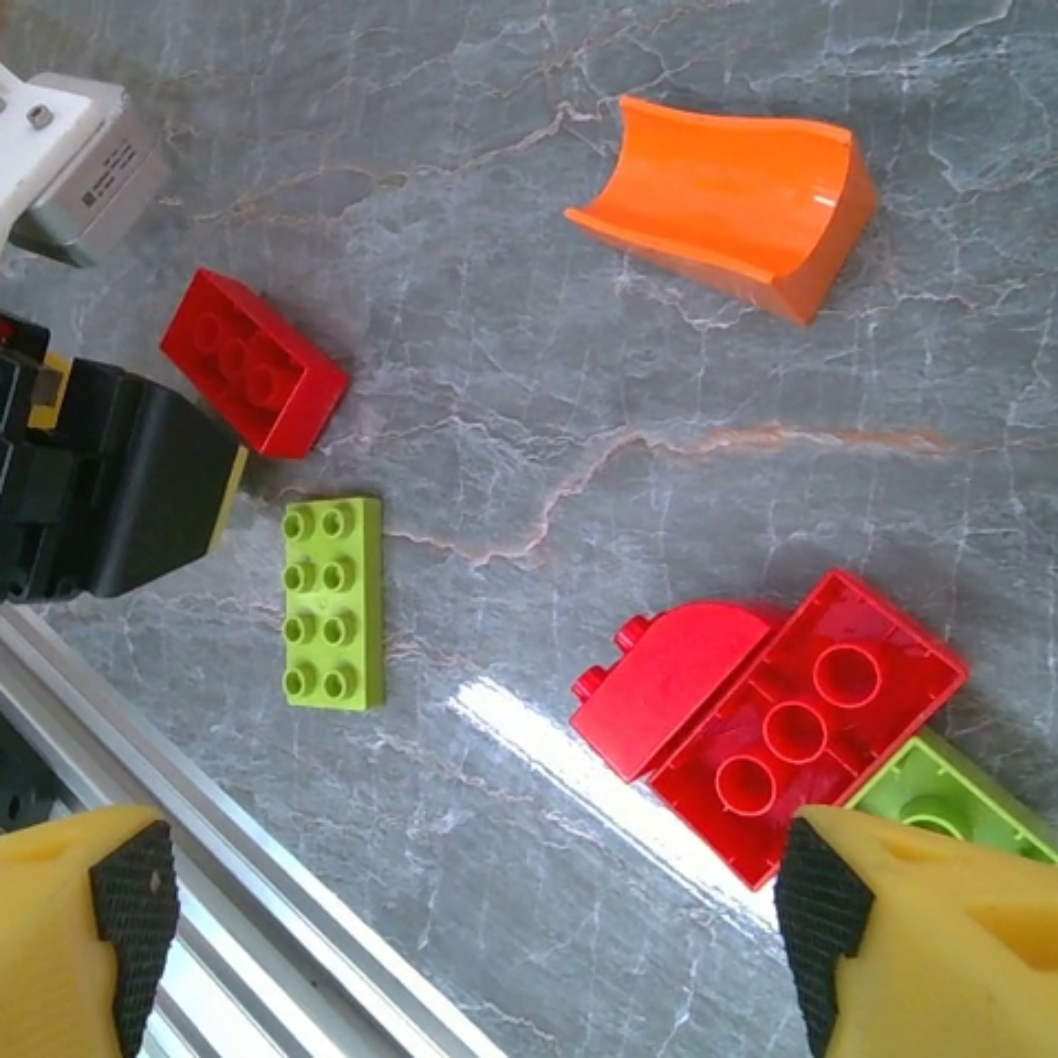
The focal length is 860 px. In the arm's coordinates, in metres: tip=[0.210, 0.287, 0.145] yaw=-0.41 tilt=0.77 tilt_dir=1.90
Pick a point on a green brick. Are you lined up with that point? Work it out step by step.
Green brick: pixel (333, 627)
Spot straight below the gripper: (751, 723)
Offset right in the image ~ -0.128 m
Offset up in the image ~ 0.018 m
Image right, in the arm's axes = (cos(yaw), sin(yaw)) = (cos(-0.41), sin(-0.41)) = (0.917, -0.399)
Image up, in the arm's axes = (-sin(yaw), cos(yaw)) = (0.399, 0.917)
Move = offset right * image right + offset up * image up = -0.128 * (0.917, -0.399) + 0.018 * (0.399, 0.917) = (-0.110, 0.068) m
Goal = tip + move = (0.210, 0.287) + (-0.110, 0.068) = (0.100, 0.355) m
Distance to move = sqrt((-0.110)**2 + 0.068**2) = 0.129 m
Lined up (within 0.02 m)? 0.129 >= 0.02, so no
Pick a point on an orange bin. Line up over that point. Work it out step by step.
Orange bin: pixel (754, 208)
Spot straight below the gripper: (751, 723)
Offset right in the image ~ 0.005 m
Offset up in the image ~ 0.109 m
Image right, in the arm's axes = (cos(yaw), sin(yaw)) = (cos(-0.41), sin(-0.41)) = (0.917, -0.399)
Image up, in the arm's axes = (-sin(yaw), cos(yaw)) = (0.399, 0.917)
Move = offset right * image right + offset up * image up = 0.005 * (0.917, -0.399) + 0.109 * (0.399, 0.917) = (0.048, 0.098) m
Goal = tip + move = (0.210, 0.287) + (0.048, 0.098) = (0.258, 0.385) m
Distance to move = sqrt(0.048**2 + 0.098**2) = 0.109 m
Already lined up (within 0.02 m)? 0.109 >= 0.02, so no
